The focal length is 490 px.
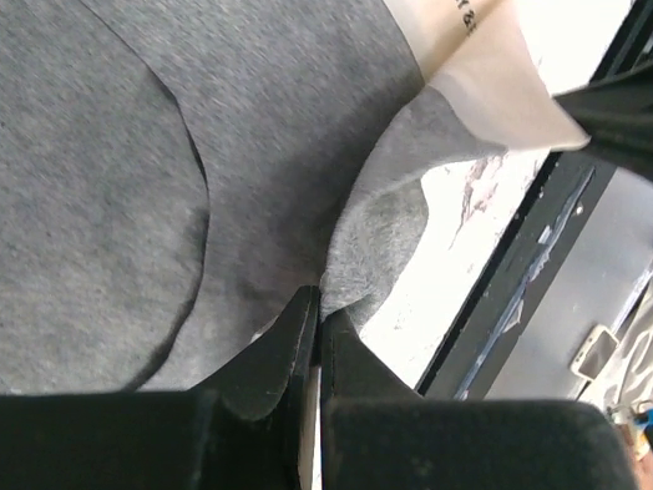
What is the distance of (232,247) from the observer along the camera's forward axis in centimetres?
19.5

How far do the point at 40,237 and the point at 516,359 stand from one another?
0.472m

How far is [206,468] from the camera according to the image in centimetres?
3.8

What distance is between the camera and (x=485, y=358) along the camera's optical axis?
0.436 m

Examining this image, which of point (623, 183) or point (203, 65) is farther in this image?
point (623, 183)

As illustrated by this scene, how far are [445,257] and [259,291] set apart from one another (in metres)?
0.147

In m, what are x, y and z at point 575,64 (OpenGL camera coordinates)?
(0.167, 0.121, -0.320)

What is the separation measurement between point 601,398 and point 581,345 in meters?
0.484

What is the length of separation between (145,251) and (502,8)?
0.637 ft

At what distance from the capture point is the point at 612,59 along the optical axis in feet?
1.165

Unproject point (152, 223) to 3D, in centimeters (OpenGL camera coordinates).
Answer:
(-5.9, 0.7, -16.9)

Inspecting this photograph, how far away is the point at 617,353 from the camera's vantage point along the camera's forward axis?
3.429ft

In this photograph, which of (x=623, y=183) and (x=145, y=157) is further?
(x=623, y=183)

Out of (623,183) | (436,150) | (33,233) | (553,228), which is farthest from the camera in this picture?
(623,183)

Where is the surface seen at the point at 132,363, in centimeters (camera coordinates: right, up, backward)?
(-7.5, -4.6, -18.9)

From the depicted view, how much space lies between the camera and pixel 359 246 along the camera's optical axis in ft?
0.523

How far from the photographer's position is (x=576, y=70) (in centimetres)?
32.4

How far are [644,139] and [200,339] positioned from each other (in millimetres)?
178

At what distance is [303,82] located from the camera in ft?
0.602

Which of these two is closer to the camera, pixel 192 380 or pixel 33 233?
pixel 33 233

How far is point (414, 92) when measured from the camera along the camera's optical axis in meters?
0.226

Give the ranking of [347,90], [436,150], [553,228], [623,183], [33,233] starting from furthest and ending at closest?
[623,183], [553,228], [347,90], [436,150], [33,233]
